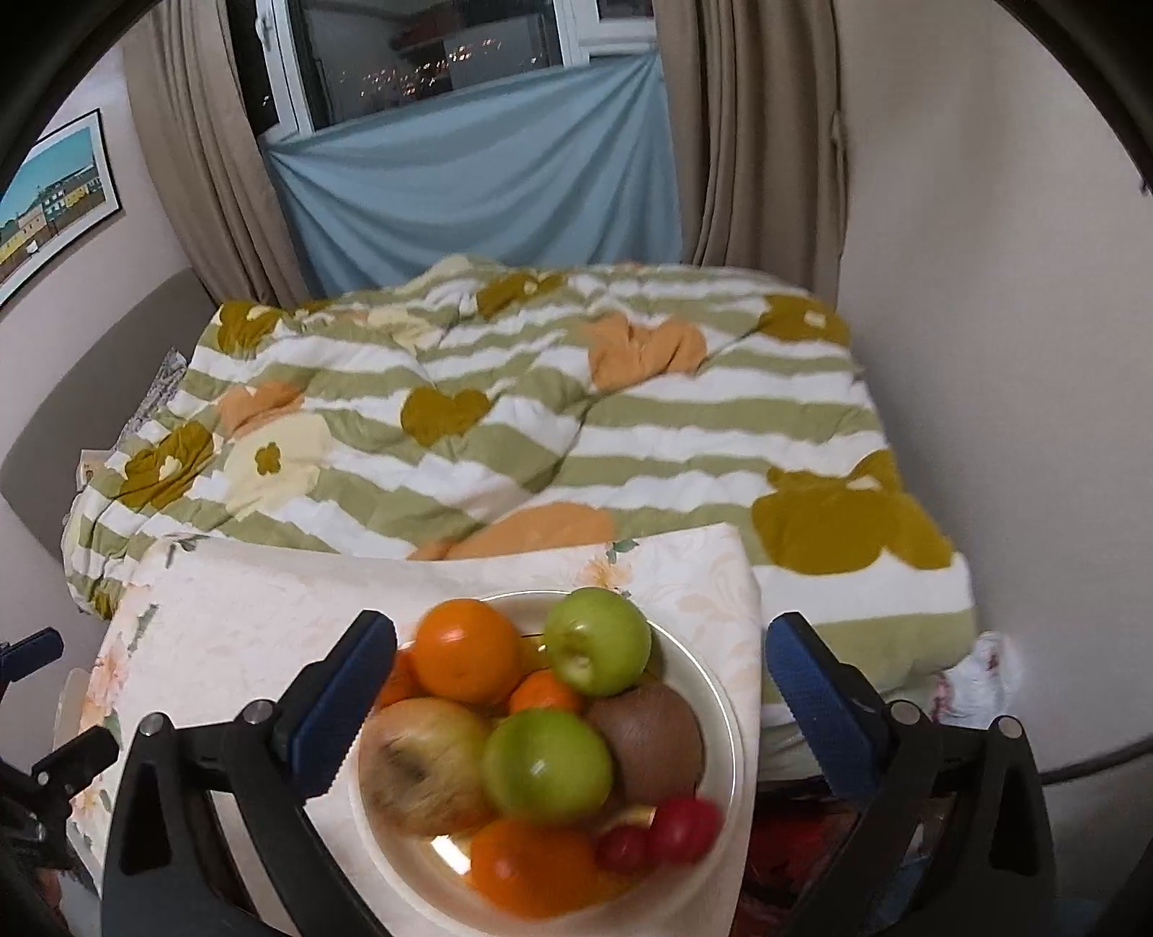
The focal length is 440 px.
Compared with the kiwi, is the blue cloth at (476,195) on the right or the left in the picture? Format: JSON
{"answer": "left"}
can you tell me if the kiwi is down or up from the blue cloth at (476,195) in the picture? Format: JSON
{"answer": "down"}
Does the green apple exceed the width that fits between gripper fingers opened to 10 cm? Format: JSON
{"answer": false}
